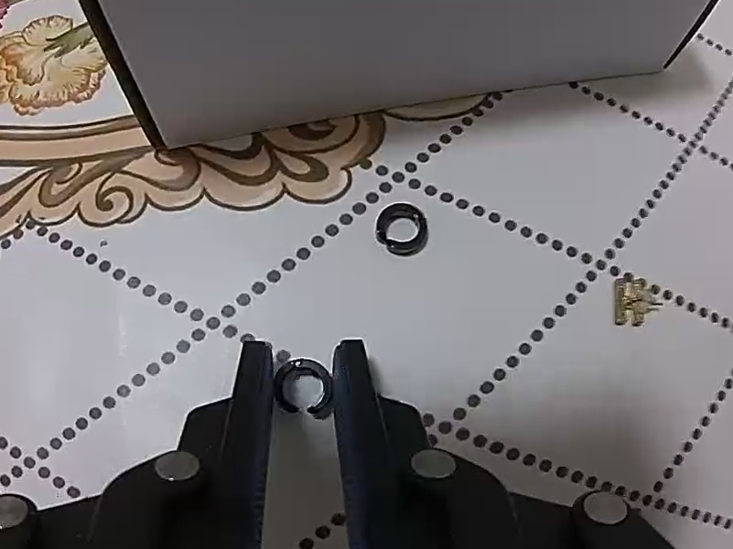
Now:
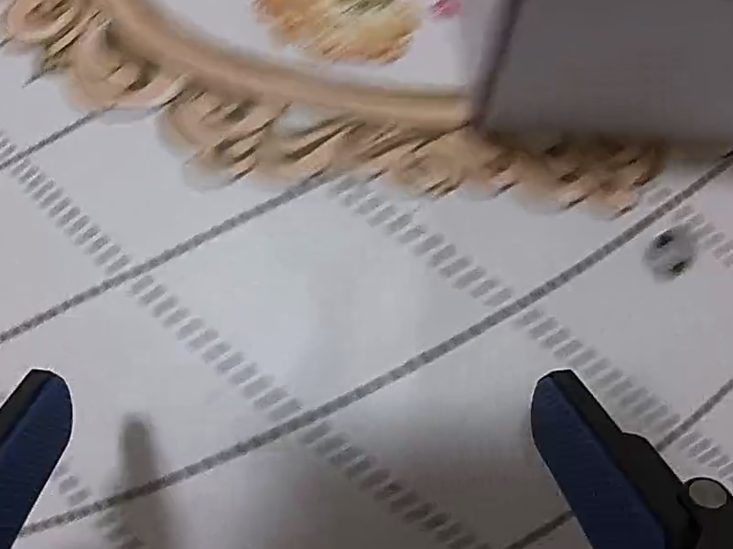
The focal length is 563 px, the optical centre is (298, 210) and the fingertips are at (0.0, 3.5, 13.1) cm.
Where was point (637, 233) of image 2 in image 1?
[352, 220]
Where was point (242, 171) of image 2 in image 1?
out of view
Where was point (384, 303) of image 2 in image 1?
[77, 338]
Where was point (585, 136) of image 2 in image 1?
[277, 132]
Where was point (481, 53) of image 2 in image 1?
[116, 75]
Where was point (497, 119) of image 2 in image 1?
[170, 137]
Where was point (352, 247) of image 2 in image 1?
[49, 289]
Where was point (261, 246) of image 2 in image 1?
out of view
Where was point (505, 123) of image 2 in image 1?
[180, 139]
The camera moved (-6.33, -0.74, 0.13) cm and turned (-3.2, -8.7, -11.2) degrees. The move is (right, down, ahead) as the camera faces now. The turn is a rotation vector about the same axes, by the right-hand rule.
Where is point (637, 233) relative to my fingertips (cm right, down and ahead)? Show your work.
Match in image 1: (352, 220)
Lens distortion: too large to triangulate
Depth ≈ 14.4 cm
Right of the camera ≈ 10.0 cm
Down from the camera ≈ 0.7 cm
Offset = (right, down, depth) - fingertips = (10.0, 0.7, 14.4) - (0.0, 3.5, 13.1) = (10.0, -2.8, 1.3) cm
If I closed now, would that point be between the fingertips? no
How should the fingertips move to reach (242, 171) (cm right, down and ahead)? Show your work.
Match in image 1: out of view, so can't triangulate
Depth ≈ 16.4 cm
Right of the camera = (x - centre x) * depth / focal length = (242 - 298) * 16.4 / 563 = -1.6 cm
Down from the camera = (y - centre y) * depth / focal length = (171 - 210) * 16.4 / 563 = -1.1 cm
Offset = (right, down, depth) - fingertips = (-1.6, -1.1, 16.4) - (0.0, 3.5, 13.1) = (-1.6, -4.6, 3.3) cm
If I closed now, would that point be between the fingertips? no
